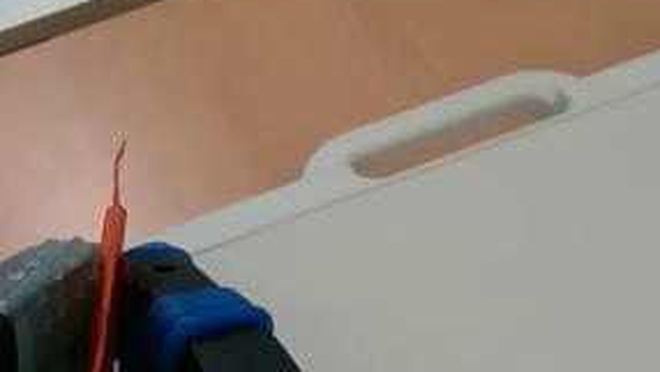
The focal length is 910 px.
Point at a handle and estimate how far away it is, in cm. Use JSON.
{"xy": [525, 93], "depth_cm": 41.5}
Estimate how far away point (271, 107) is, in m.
0.73
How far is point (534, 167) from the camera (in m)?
0.38
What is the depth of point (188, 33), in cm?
80.8
